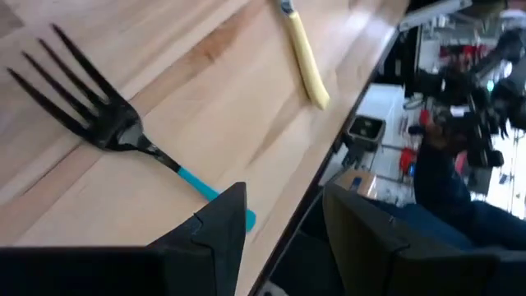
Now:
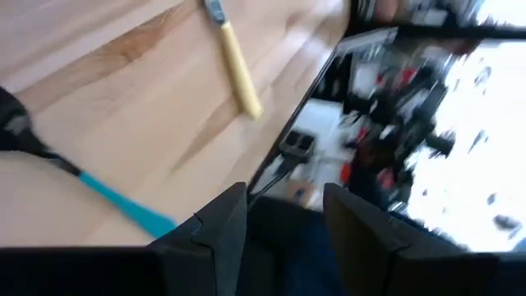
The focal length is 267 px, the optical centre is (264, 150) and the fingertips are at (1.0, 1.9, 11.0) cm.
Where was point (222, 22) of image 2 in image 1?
[289, 11]
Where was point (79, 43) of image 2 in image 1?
[171, 49]
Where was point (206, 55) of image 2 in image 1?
[276, 47]
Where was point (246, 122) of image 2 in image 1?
[314, 112]
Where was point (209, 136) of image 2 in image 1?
[281, 128]
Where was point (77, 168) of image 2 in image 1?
[175, 163]
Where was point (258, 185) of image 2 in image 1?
[325, 175]
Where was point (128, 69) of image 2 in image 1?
[211, 68]
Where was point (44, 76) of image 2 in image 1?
[148, 82]
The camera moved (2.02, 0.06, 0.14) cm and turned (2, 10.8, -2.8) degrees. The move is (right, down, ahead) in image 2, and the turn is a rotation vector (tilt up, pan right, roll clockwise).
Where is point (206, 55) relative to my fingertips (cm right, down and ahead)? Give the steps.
Same point in image 1: (276, 47)
Lens distortion: small
With the camera's turn undone = (276, 47) rotated by (-2, -10.8, 2.8) degrees = (230, 56)
Disparity in x = 230 - 206 = 24 px
Pixels from centre = 230 - 264 = -34 px
Depth = (focal length * move right - pixels from centre * move ahead) / disparity = (267 * 2.02 - (-34) * 0.14) / 24 = (539.34 - (-4.76)) / 24 = 544.1 / 24 = 22.7 cm
Right of the camera = (x - centre x) * depth / focal length = (206 - 264) * 22.7 / 267 = -4.9 cm
Down from the camera = (y - centre y) * depth / focal length = (55 - 150) * 22.7 / 267 = -8.1 cm
From the fingertips = (right, down, depth) - fingertips = (-4.9, -8.1, 22.7) - (1.0, 1.9, 11.0) = (-5.9, -10.0, 11.7) cm
Is that point where the fingertips would close? no
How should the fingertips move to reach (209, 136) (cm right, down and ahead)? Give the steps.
Same point in image 1: (281, 128)
Lens distortion: small
With the camera's turn undone = (281, 128) rotated by (-2, -10.8, 2.8) degrees = (231, 137)
Disparity in x = 231 - 209 = 22 px
Pixels from centre = 231 - 264 = -33 px
Depth = (focal length * move right - pixels from centre * move ahead) / disparity = (267 * 2.02 - (-33) * 0.14) / 22 = (539.34 - (-4.62)) / 22 = 543.96 / 22 = 24.7 cm
Right of the camera = (x - centre x) * depth / focal length = (209 - 264) * 24.7 / 267 = -5.1 cm
Down from the camera = (y - centre y) * depth / focal length = (136 - 150) * 24.7 / 267 = -1.3 cm
From the fingertips = (right, down, depth) - fingertips = (-5.1, -1.3, 24.7) - (1.0, 1.9, 11.0) = (-6.1, -3.2, 13.7) cm
Is that point where the fingertips would close? no
